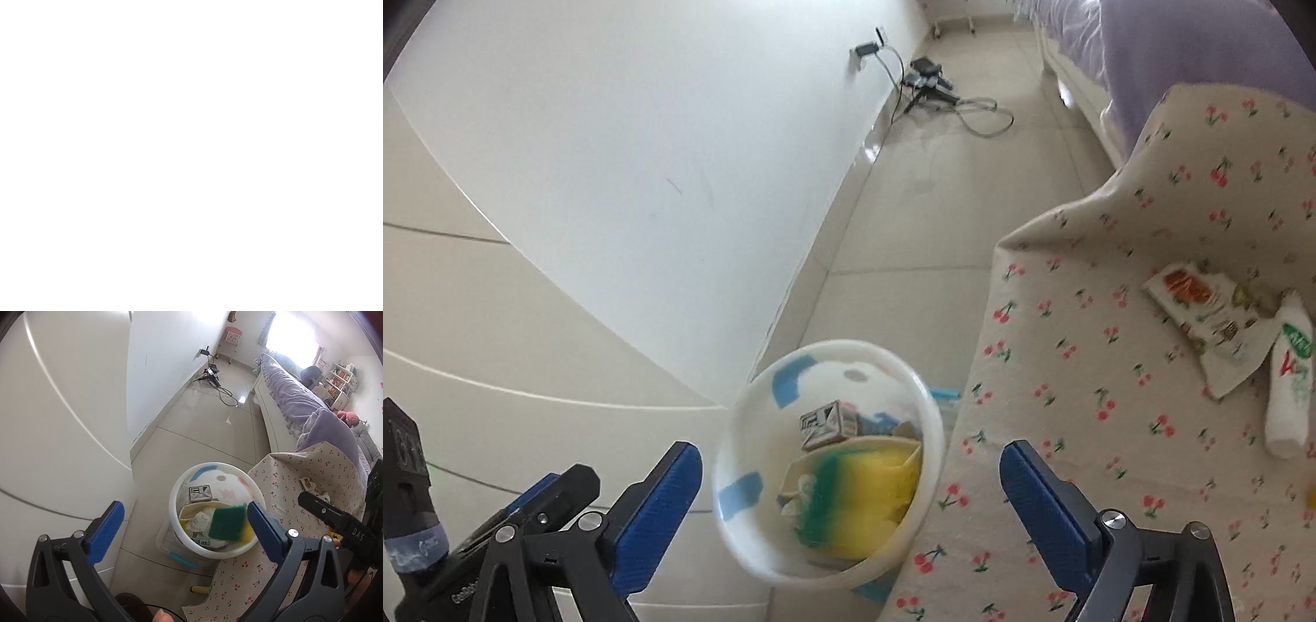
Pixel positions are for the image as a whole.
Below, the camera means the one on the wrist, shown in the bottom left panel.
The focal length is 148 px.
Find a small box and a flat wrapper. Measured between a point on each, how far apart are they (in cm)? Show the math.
Small box: pixel (200, 493), depth ≈ 32.0 cm
Flat wrapper: pixel (210, 542), depth ≈ 28.2 cm
Gap in the image plane ≈ 10.6 cm
Depth gap = 32.0 - 28.2 = 3.8 cm
Total distance = √(gap in the image plane² + depth gap²) = √(10.6² + 3.8²) = 11.3 cm
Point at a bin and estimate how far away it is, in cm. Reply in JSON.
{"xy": [217, 510], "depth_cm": 26.2}
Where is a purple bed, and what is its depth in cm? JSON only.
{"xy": [294, 392], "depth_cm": 58.6}
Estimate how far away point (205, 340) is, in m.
0.968
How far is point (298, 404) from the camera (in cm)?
50.6
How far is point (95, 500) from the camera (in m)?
0.187
